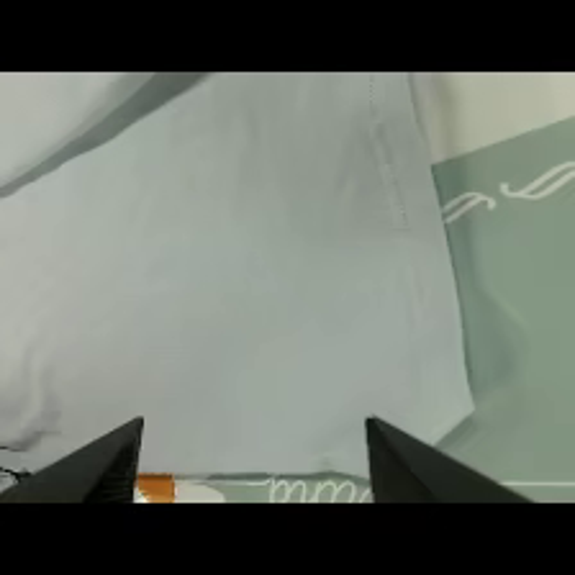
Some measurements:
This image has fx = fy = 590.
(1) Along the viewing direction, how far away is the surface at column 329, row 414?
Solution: 29.5 centimetres
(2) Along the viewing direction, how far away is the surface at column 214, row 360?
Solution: 33.5 centimetres
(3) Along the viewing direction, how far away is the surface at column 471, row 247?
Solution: 23.2 centimetres
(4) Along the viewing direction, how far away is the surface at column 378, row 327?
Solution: 26.6 centimetres
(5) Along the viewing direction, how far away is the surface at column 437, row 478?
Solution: 14.5 centimetres
